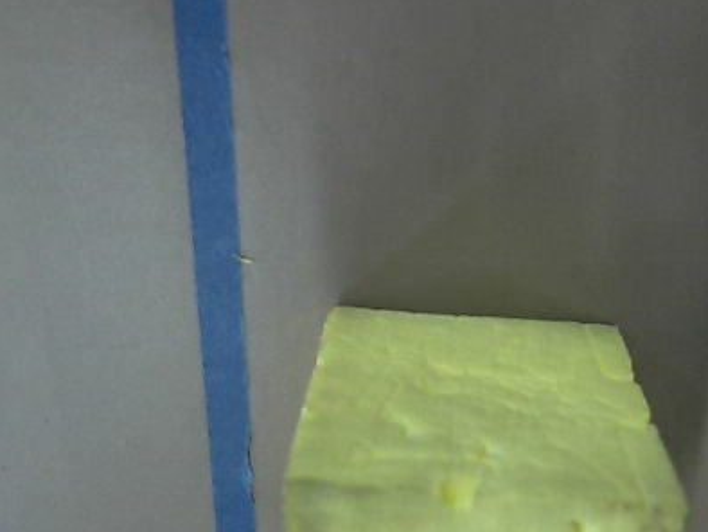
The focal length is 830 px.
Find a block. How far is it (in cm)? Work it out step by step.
Position in the image: (478, 529)
Endpoints: (284, 508), (687, 508)
Size in the image = 687 - 284 = 403 px
Physical size ≈ 6.1 cm
Distance = focal length × physical size / size in the image = 830 × 6.1 / 403 = 12.6 cm
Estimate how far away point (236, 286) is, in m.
0.176
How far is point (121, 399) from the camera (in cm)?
18.8
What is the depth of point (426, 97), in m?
0.159
